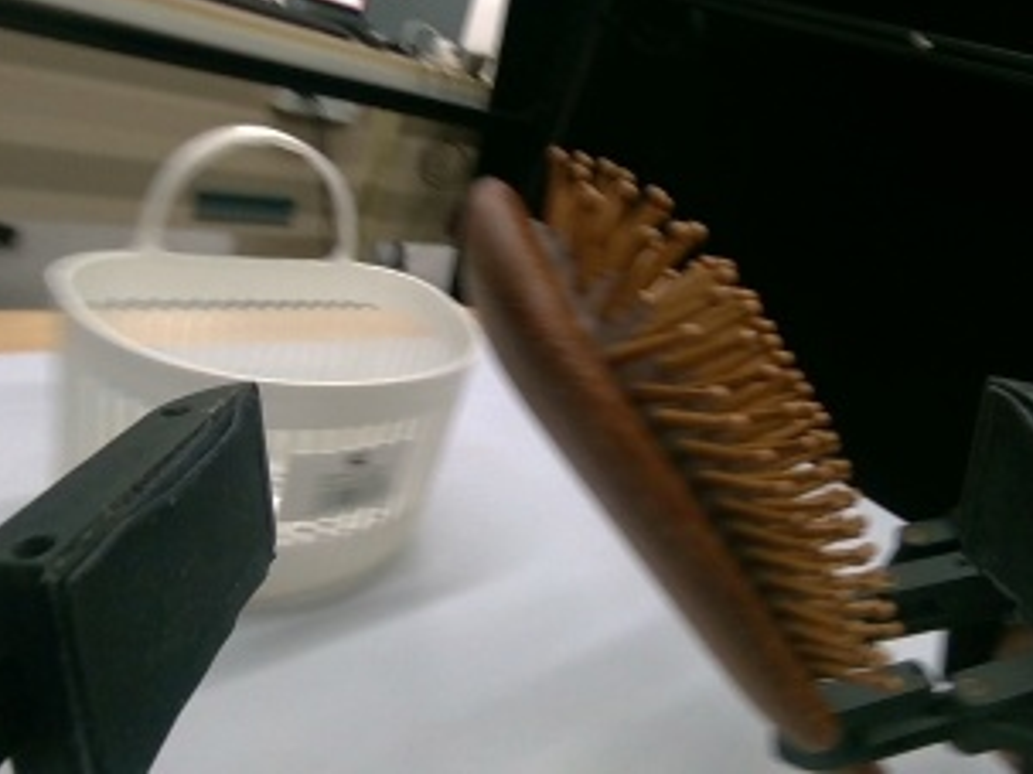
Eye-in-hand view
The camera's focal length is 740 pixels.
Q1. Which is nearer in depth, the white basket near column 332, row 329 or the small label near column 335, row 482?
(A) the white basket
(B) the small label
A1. (B)

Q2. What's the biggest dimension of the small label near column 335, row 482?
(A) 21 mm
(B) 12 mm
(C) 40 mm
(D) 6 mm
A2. (C)

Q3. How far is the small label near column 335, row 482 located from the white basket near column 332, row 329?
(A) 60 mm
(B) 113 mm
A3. (B)

